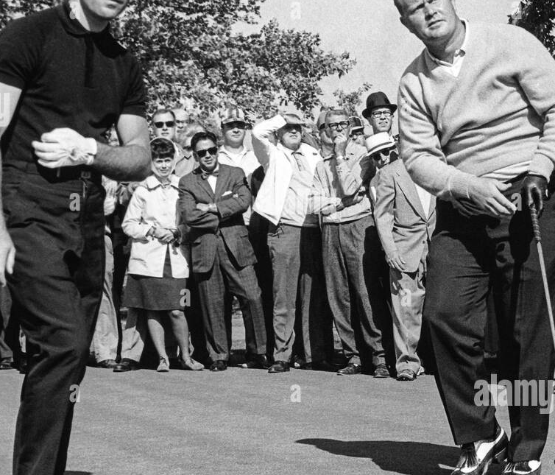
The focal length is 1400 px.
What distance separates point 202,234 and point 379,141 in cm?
231

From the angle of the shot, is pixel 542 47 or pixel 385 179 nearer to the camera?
pixel 542 47

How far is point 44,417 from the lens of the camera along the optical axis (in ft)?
18.1

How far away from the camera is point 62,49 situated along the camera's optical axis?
223 inches

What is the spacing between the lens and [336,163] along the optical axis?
14360 millimetres

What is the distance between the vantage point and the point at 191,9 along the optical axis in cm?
3231

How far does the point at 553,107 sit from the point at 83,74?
256 cm

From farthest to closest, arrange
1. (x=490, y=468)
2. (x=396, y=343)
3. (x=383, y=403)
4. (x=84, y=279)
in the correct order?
(x=396, y=343) > (x=383, y=403) > (x=490, y=468) > (x=84, y=279)

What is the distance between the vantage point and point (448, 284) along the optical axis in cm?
714

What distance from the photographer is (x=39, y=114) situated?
18.5 ft

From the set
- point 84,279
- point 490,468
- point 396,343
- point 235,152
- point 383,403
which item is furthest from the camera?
point 235,152

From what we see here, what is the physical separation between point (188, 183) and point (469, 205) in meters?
8.32

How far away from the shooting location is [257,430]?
30.5 ft

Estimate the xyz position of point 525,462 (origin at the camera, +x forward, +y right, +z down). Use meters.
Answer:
(6.97, 1.24, 1.12)

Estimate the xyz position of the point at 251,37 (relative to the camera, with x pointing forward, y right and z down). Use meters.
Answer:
(33.82, -0.63, -4.83)

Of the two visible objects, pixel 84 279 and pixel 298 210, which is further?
pixel 298 210

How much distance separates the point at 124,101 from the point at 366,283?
8358 mm

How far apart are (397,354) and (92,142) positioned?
27.2 feet

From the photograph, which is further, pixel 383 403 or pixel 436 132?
pixel 383 403

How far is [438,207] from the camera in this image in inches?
292

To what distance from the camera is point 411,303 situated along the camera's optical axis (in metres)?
13.5

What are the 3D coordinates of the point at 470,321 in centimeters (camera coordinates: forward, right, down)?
(712, 99, 43)

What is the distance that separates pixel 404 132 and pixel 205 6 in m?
25.6
